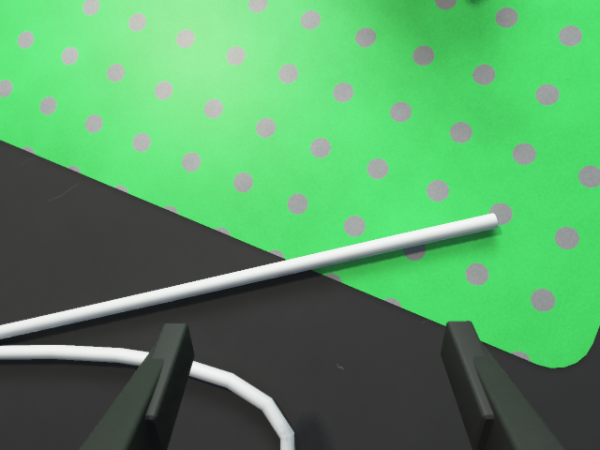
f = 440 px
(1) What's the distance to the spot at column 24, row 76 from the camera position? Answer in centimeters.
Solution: 18.5 centimeters
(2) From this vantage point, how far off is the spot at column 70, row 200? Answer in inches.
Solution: 7.0 inches
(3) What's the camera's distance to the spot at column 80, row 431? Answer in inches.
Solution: 6.6 inches
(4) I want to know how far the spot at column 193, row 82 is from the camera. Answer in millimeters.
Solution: 174 millimeters
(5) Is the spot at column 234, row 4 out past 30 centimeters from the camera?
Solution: No
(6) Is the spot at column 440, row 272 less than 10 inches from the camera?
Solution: Yes
